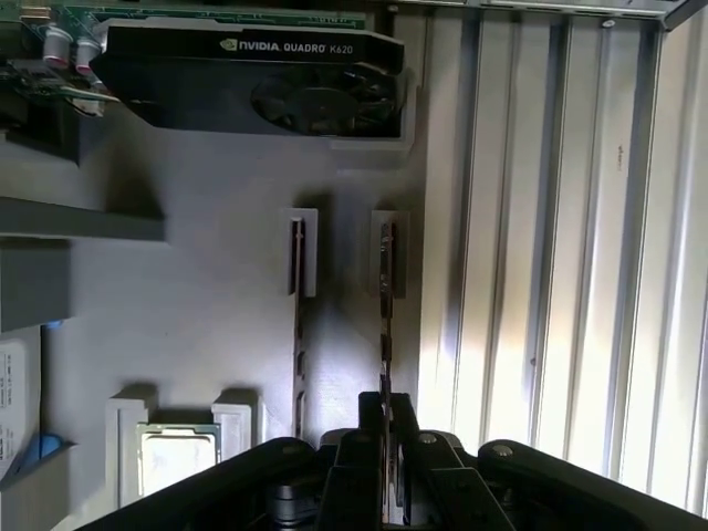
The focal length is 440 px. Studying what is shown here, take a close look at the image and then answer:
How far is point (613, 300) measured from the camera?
0.656 feet

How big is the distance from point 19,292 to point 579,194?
23.9 cm

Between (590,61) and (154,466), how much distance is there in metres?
0.264

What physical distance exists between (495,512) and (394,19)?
19.3 cm

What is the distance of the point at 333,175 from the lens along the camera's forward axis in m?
0.193

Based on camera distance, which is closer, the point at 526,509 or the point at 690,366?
the point at 526,509

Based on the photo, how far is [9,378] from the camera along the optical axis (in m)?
0.178

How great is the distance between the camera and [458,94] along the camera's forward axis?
19.4cm

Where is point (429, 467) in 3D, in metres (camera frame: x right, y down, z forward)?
(0.017, 0.045, 0.099)

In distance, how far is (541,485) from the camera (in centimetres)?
9.2

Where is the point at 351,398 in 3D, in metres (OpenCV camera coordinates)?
(-0.002, 0.059, 0.199)

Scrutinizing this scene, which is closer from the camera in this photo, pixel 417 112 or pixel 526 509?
pixel 526 509

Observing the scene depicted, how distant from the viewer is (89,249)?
19.6 cm

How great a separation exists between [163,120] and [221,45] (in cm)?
5.4

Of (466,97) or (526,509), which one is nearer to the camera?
(526,509)

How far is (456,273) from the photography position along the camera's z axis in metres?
0.199

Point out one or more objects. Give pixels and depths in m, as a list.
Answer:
- grey parts tray (199, 309): 0.197 m
- black graphics card (254, 82): 0.131 m
- slatted metal table (553, 277): 0.199 m
- square silver processor chip (177, 454): 0.190 m
- ram (385, 299): 0.192 m

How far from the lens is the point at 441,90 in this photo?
194 mm
